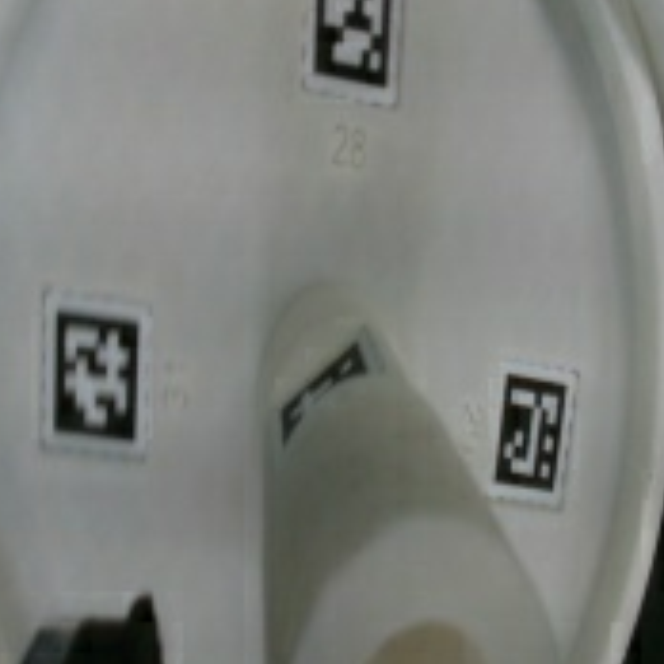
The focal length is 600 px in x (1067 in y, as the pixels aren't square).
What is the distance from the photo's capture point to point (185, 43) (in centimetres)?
15.5

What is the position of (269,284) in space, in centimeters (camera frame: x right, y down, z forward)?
(-1.7, -0.7, 16.5)

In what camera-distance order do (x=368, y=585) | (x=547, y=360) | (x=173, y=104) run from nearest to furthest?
(x=368, y=585), (x=173, y=104), (x=547, y=360)

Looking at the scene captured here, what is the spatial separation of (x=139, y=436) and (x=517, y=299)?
108mm

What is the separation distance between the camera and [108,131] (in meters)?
0.16

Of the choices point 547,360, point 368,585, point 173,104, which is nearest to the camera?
point 368,585

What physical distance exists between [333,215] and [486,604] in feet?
0.31

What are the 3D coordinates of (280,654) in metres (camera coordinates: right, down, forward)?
(-0.007, 0.025, 0.085)

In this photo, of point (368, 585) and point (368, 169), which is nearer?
point (368, 585)

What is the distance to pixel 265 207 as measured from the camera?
6.41 inches

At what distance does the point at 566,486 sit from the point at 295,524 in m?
0.12

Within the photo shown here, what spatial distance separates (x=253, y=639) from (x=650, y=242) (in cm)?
13.3

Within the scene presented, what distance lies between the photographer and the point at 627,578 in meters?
0.19

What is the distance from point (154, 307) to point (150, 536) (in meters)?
0.04

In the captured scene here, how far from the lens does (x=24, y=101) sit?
152mm

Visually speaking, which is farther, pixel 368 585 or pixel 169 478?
pixel 169 478

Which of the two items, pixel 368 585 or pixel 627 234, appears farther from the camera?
pixel 627 234

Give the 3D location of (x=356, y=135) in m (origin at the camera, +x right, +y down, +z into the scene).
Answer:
(0.007, -0.030, 0.163)

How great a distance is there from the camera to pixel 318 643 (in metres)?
0.08

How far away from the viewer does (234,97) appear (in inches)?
6.23

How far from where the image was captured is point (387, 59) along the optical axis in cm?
16.1

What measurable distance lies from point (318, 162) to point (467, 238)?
0.145 feet

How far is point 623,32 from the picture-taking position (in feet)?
0.51
